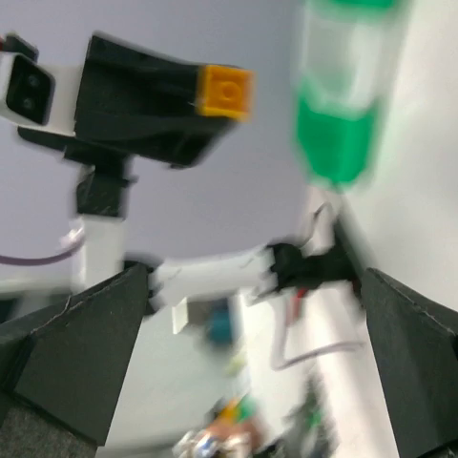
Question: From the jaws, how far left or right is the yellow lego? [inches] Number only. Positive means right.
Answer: -1.0

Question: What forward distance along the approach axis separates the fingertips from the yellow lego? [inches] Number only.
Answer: 5.9

